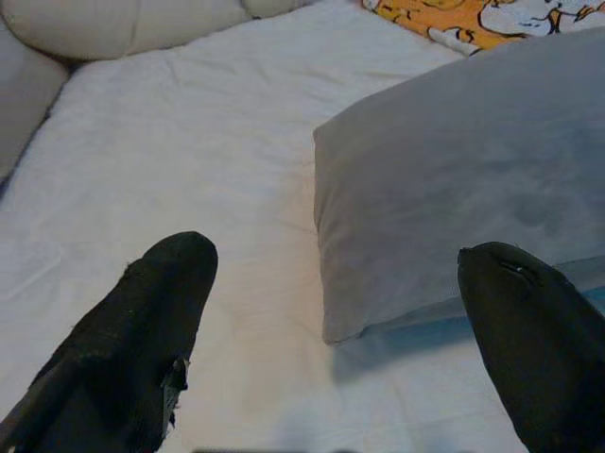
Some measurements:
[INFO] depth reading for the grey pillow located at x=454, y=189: 22.8 centimeters
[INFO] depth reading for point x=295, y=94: 61.9 centimeters
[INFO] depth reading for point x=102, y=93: 74.9 centimeters
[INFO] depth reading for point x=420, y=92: 29.0 centimeters
